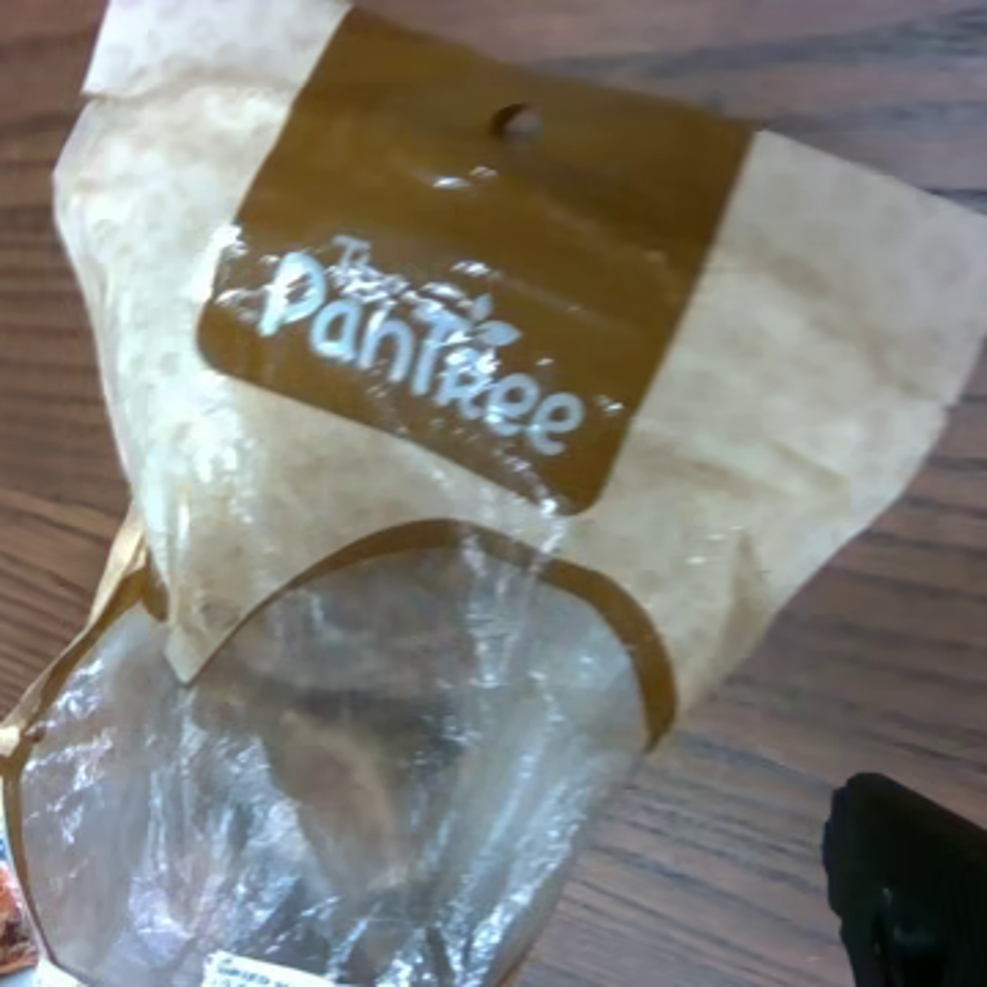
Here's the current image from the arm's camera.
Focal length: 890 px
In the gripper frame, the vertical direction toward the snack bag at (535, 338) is up.
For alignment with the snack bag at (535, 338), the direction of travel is right.
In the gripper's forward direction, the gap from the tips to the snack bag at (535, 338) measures 6.1 centimetres.
